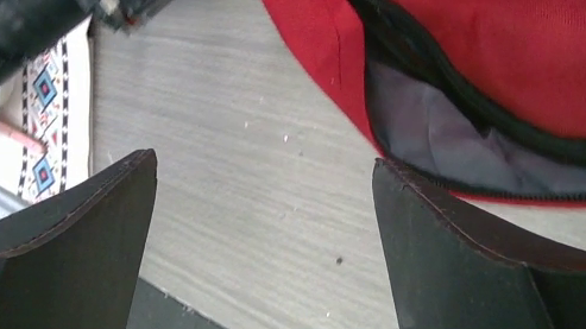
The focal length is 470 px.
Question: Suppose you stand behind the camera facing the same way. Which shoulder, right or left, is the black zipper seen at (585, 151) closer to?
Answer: Right

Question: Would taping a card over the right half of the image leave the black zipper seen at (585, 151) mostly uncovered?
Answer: No

